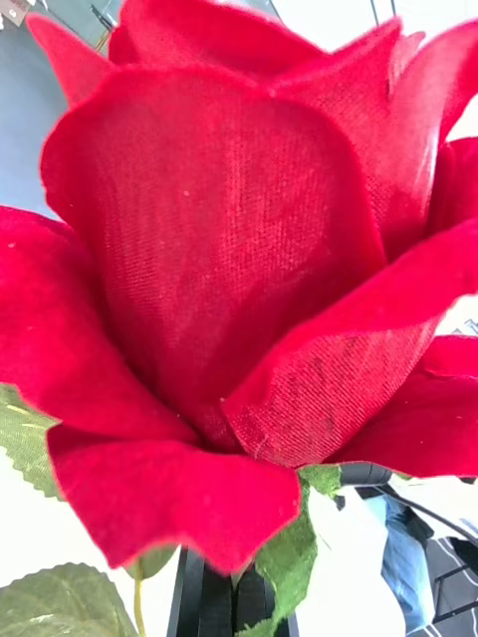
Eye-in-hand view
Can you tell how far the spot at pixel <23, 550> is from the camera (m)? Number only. 0.38
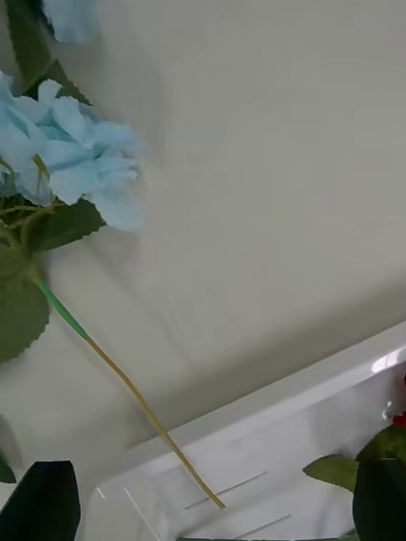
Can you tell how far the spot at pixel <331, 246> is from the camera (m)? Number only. 0.27
